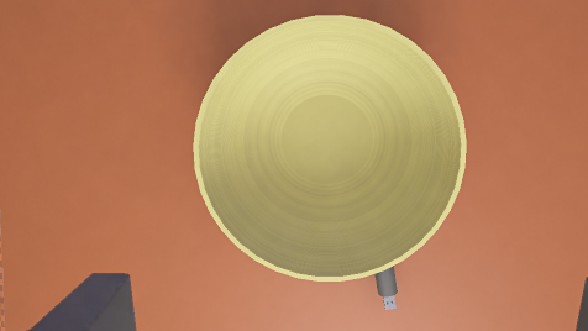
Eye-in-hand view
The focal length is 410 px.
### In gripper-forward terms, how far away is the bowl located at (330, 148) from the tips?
approximately 196 millimetres

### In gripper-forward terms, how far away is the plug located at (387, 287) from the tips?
approximately 180 millimetres

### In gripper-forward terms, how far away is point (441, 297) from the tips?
approximately 192 millimetres

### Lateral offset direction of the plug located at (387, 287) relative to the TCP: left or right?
right

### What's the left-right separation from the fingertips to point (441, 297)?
right: 89 millimetres

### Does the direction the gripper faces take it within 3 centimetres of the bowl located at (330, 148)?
yes

